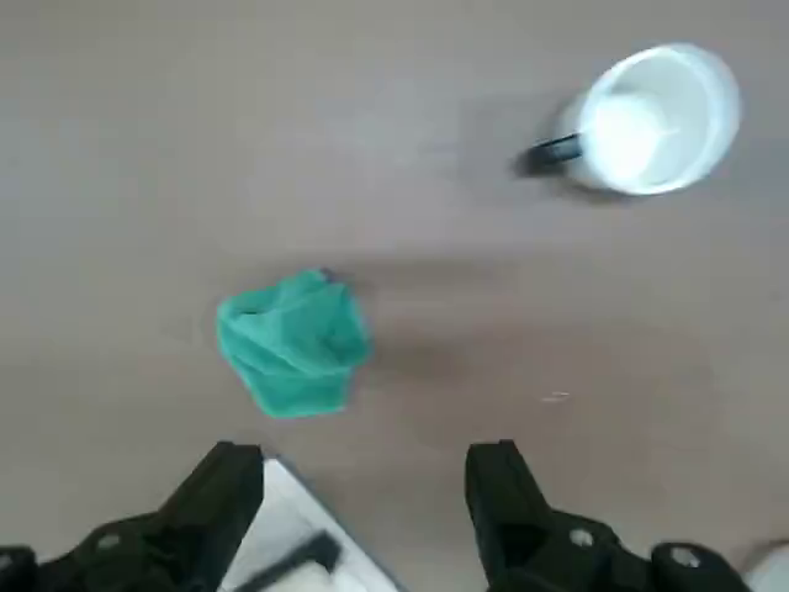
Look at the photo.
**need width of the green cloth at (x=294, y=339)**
4.9 inches

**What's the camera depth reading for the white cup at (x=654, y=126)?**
15.1 inches

